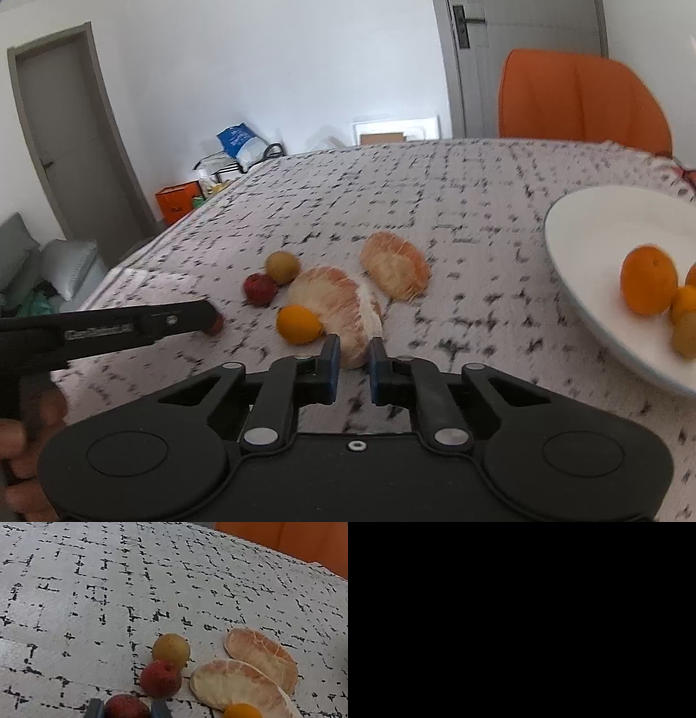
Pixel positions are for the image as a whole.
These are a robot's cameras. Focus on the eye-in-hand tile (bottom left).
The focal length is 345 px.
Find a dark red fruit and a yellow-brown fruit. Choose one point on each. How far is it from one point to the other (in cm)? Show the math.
Dark red fruit: at (127, 717), depth ~ 13.9 cm
Yellow-brown fruit: at (171, 646), depth ~ 22.0 cm
Difference across the image ~ 3.7 cm
Depth difference = 22.0 - 13.9 = 8.1 cm
Distance = sqrt(difference across the image**2 + depth difference**2) = sqrt(3.7**2 + 8.1**2) = 8.9 cm
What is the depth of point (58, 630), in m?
0.229
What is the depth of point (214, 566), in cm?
39.9
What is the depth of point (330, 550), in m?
0.818
